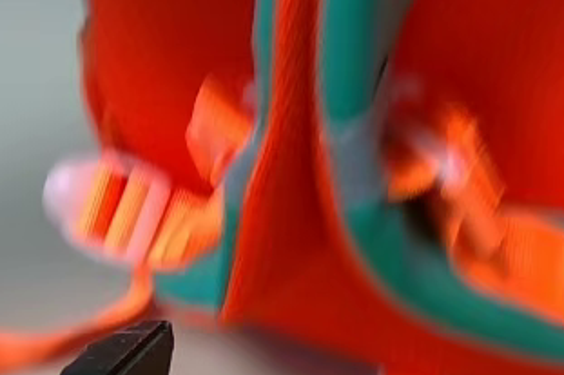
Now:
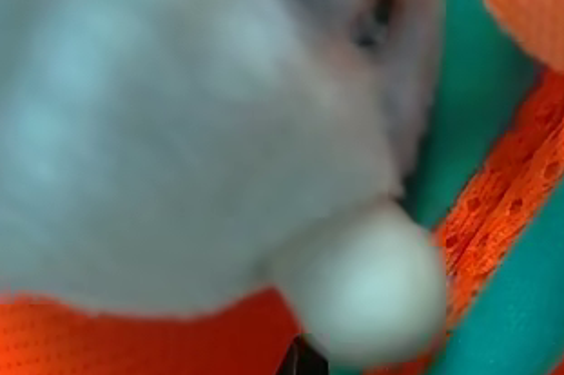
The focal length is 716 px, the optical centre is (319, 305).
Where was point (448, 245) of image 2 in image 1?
out of view
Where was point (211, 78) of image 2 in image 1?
out of view
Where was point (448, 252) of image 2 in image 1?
out of view
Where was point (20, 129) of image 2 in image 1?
out of view
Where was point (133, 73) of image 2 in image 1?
out of view
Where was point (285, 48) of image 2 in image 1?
out of view
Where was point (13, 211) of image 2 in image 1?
out of view
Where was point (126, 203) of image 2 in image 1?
out of view
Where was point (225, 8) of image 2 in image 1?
out of view
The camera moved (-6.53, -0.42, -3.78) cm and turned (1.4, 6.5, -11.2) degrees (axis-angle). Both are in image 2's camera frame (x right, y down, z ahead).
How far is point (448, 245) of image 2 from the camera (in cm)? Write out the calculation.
Match in image 1: out of view, so can't triangulate
Depth ≈ 8.2 cm
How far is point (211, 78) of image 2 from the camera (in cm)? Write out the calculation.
Match in image 1: out of view, so can't triangulate
Depth ≈ 6.3 cm
